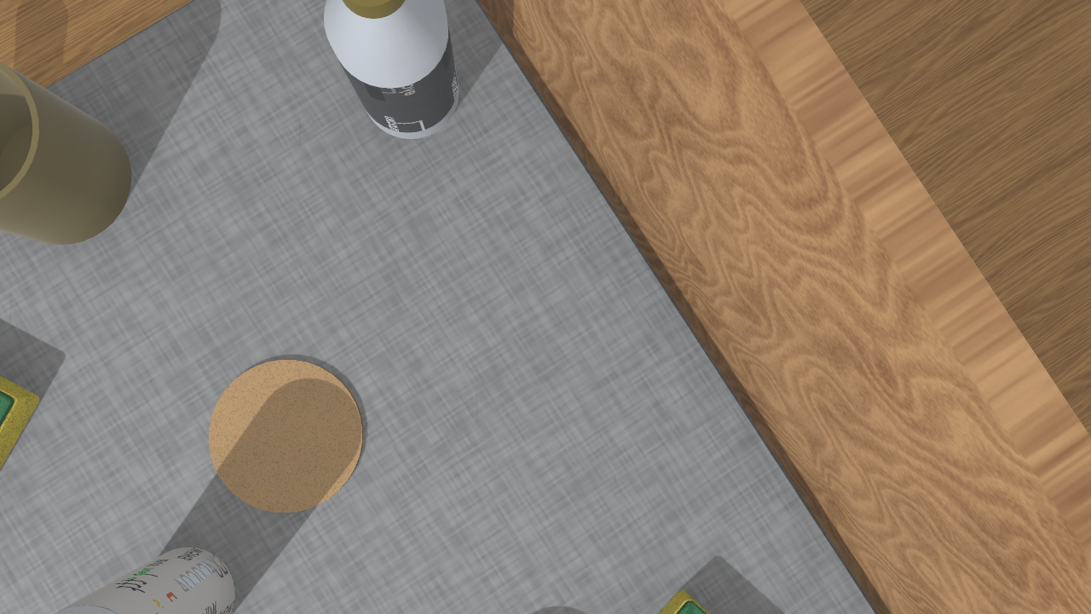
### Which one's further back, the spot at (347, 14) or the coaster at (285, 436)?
It's the coaster at (285, 436).

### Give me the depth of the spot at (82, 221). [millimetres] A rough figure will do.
About 496 millimeters from the camera.

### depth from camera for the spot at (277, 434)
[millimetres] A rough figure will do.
Depth: 517 millimeters.

